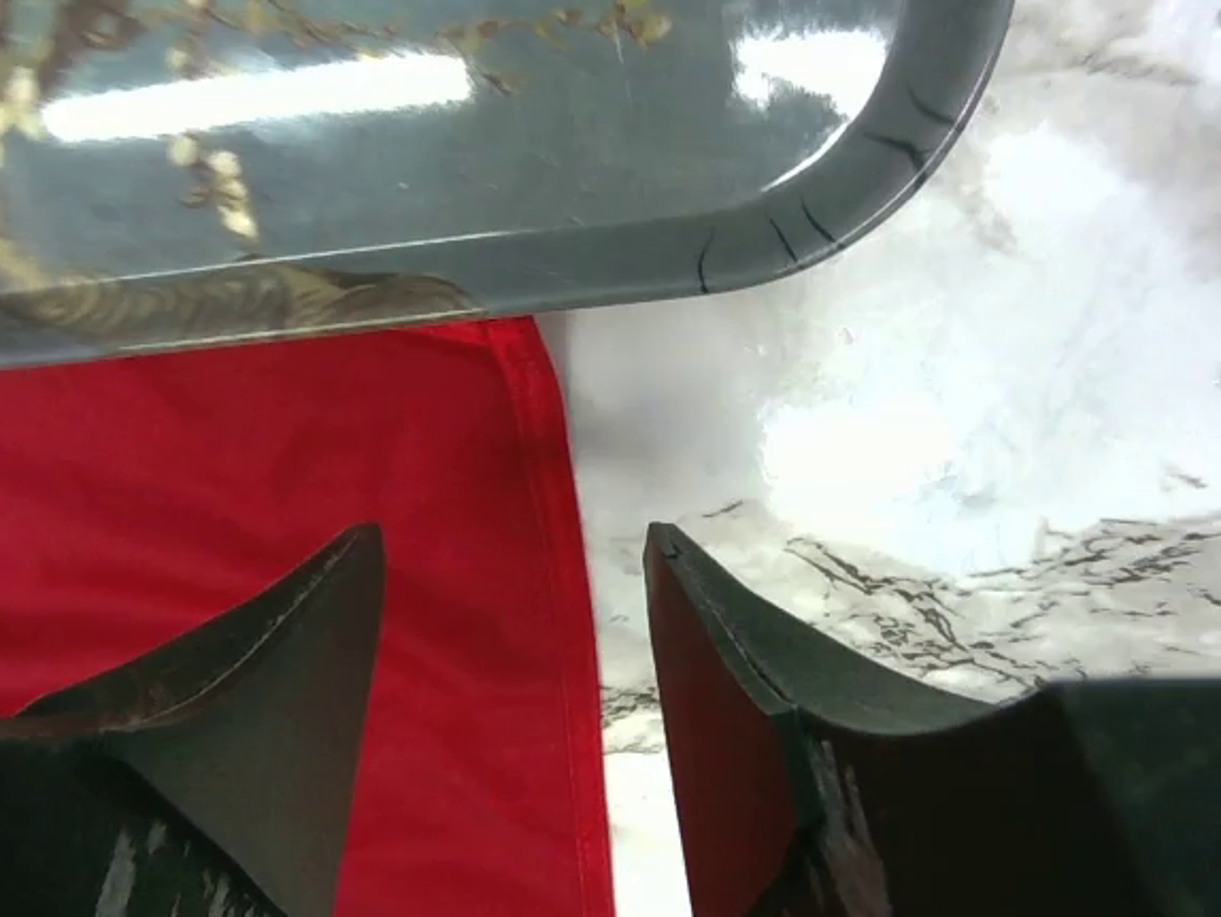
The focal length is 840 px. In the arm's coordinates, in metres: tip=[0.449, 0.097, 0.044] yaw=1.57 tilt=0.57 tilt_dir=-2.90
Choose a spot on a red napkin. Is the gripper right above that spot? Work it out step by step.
Red napkin: pixel (60, 515)
Where the gripper would land: (535, 489)
Error right in the picture ≈ -0.111 m
Error up in the picture ≈ -0.012 m
Picture right, in the arm's axes = (cos(yaw), sin(yaw)) = (cos(1.57), sin(1.57)) = (0.001, 1.000)
Picture up, in the arm's axes = (-sin(yaw), cos(yaw)) = (-1.000, 0.001)
Move = error right × picture right + error up × picture up = -0.111 × (0.001, 1.000) + (-0.012) × (-1.000, 0.001) = (0.012, -0.111) m
Goal = tip + move = (0.449, 0.097) + (0.012, -0.111) = (0.461, -0.014) m
Length of the move = √(0.012² + (-0.111)²) = 0.112 m
Lined up (within 0.02 m)? 0.112 ≥ 0.02, so no
